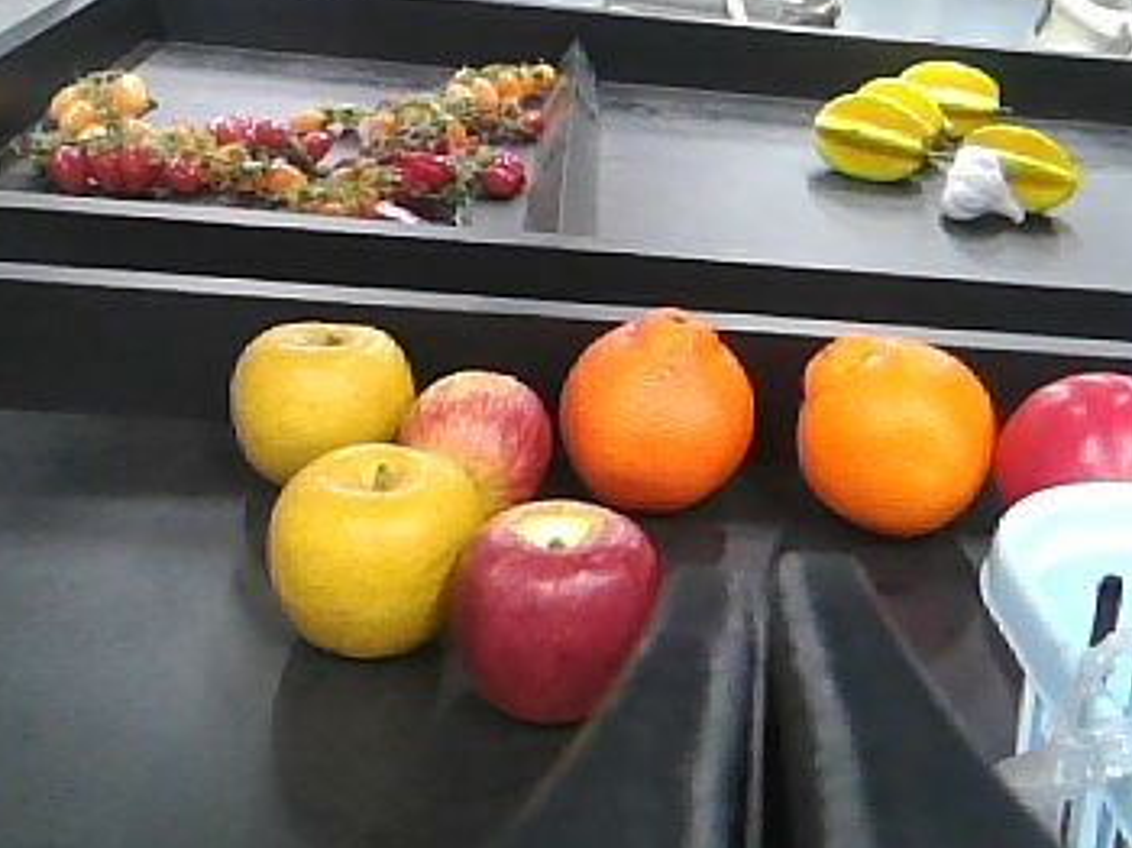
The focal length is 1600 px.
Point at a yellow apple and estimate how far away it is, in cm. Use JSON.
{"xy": [321, 386], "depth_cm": 70.5}
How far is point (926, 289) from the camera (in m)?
0.916
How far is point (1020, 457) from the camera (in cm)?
72.4
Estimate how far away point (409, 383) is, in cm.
74.0
